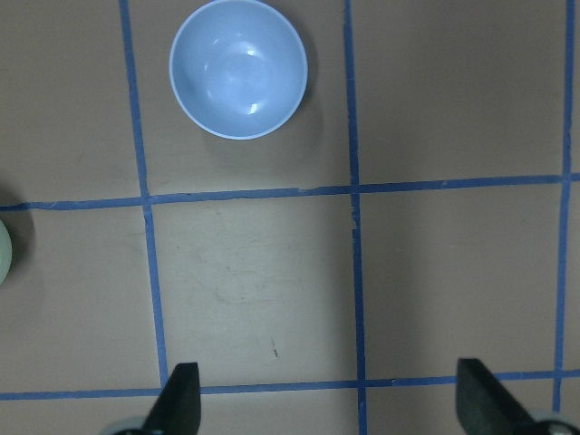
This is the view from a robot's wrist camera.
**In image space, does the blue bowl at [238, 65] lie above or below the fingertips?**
Above

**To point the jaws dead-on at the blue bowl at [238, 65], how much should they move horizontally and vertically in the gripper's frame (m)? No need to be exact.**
Left: 0.07 m / up: 0.19 m

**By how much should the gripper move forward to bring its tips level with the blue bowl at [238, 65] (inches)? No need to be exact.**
12 in

